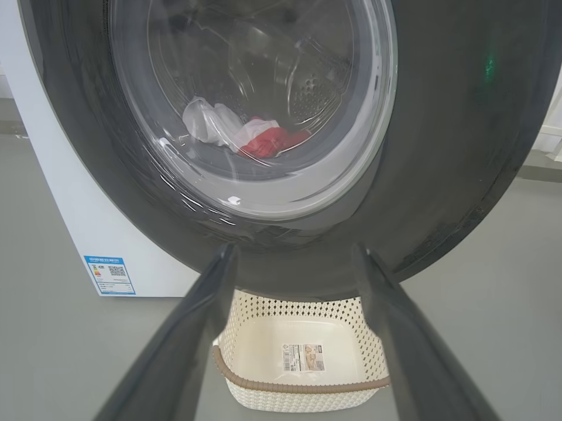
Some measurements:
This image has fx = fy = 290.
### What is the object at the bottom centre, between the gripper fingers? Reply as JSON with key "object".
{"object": "white plastic basket"}

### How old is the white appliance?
The photo doesn't show how old it is, so I can't tell.

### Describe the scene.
A front-loading washing machine with a large dark round door front stands on a grey floor, with white and red cloth visible inside it. A white perforated basket with a brown rim sits below, and two blurry dark gripper fingers reach in from the bottom of the view.

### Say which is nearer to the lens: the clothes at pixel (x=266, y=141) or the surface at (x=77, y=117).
The surface at (x=77, y=117)

